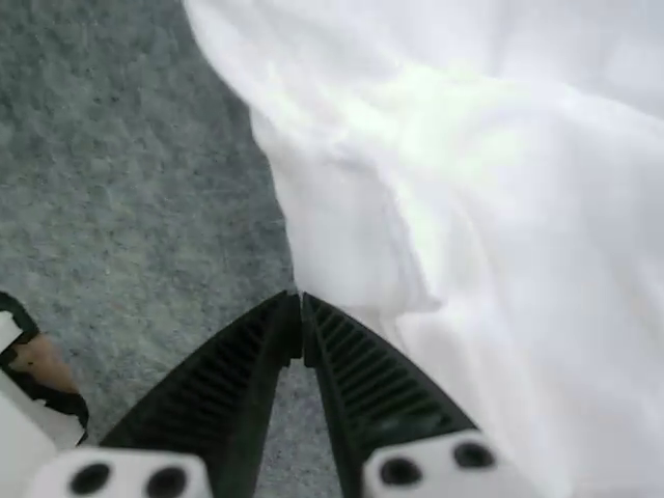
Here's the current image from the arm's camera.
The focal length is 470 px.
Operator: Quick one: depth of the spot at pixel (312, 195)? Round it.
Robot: Close to 5 inches.
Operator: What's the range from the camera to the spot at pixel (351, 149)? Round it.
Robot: 5 inches.
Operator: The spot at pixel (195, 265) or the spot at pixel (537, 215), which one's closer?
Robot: The spot at pixel (537, 215) is closest.
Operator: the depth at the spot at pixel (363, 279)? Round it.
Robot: Estimated at 5 inches.
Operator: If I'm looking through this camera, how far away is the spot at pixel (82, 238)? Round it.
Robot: The depth is 6 inches.
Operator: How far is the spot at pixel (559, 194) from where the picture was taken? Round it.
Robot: I'd estimate 5 inches.
